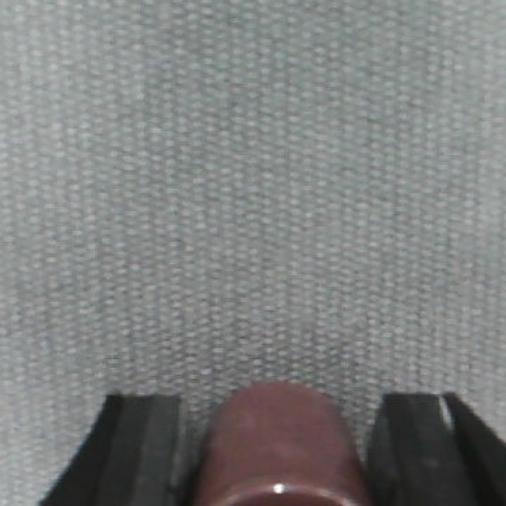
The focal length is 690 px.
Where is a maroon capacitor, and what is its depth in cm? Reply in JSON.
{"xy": [278, 464], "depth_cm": 9.4}
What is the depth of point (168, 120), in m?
0.12
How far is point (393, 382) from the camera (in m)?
0.14
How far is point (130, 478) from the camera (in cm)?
9.0
